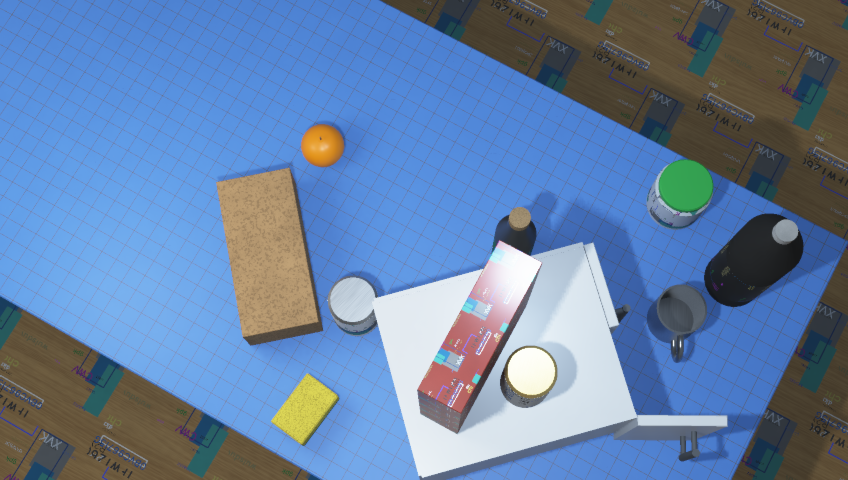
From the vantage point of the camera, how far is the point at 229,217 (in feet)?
6.21

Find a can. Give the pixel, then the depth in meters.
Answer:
[353, 305], 1.832 meters

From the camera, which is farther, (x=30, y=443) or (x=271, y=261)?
(x=30, y=443)

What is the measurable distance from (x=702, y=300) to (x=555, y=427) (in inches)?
13.52

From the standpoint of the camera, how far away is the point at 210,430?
255.0cm

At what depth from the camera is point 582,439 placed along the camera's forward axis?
1831 millimetres

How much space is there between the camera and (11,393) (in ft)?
8.44

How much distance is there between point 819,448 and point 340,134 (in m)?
1.23

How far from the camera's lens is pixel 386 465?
74.25 inches

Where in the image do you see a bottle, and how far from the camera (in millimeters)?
(754, 260), 1703 millimeters

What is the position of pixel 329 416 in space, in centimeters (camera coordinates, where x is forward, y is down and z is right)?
(190.4, 26.7, -14.3)

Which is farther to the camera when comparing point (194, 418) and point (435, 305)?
point (194, 418)

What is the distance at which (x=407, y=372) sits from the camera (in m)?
1.68

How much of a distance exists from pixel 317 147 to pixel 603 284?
514 mm

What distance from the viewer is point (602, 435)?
188.1 centimetres

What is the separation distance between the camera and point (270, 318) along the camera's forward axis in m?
1.85

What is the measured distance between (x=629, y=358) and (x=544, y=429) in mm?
313

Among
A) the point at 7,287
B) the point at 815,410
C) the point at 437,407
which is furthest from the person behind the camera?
the point at 815,410

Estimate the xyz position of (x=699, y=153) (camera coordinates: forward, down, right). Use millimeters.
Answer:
(2676, -184, 586)
